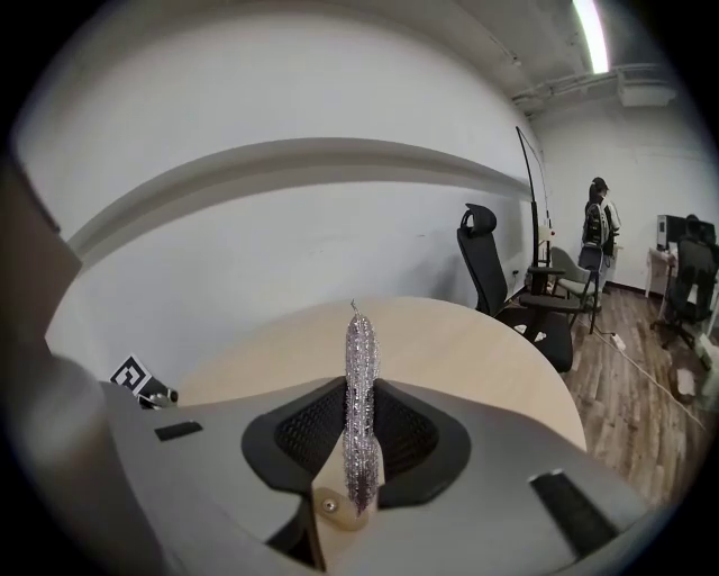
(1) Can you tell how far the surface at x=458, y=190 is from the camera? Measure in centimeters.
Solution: The surface at x=458, y=190 is at a depth of 112.6 centimeters.
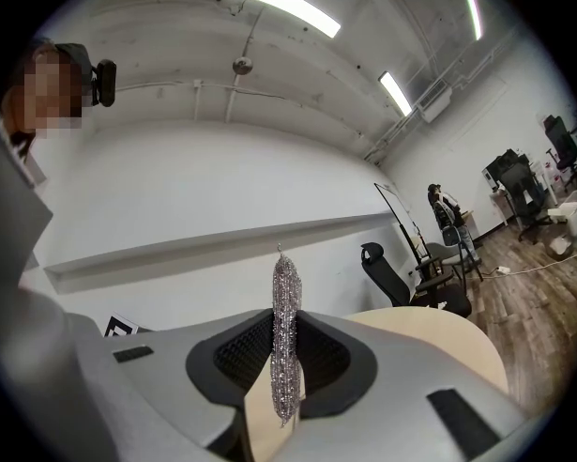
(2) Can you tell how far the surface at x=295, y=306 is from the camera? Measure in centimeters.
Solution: The surface at x=295, y=306 is at a depth of 9.7 centimeters.
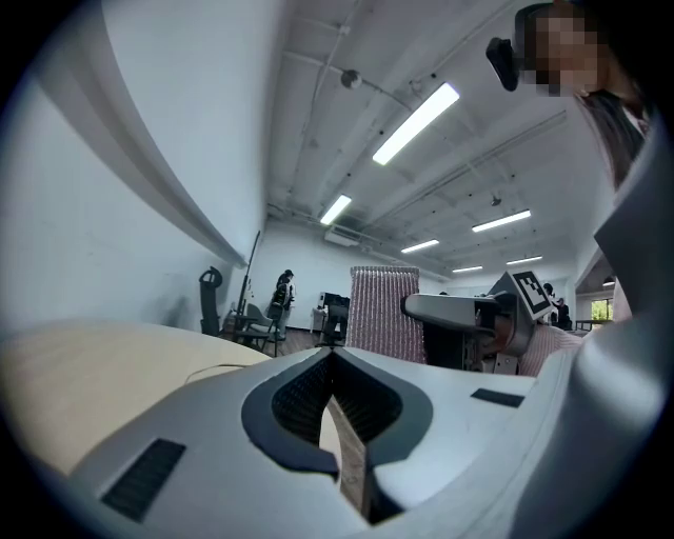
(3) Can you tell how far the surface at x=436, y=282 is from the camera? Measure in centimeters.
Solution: The surface at x=436, y=282 is at a depth of 583.4 centimeters.
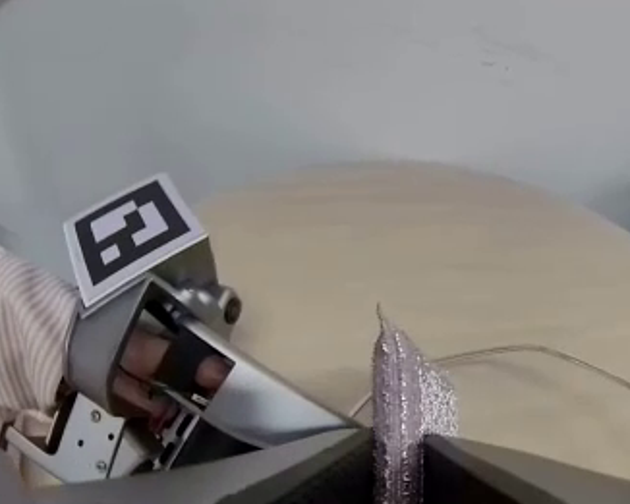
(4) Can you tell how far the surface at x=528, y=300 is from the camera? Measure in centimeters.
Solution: The surface at x=528, y=300 is at a depth of 28.3 centimeters.
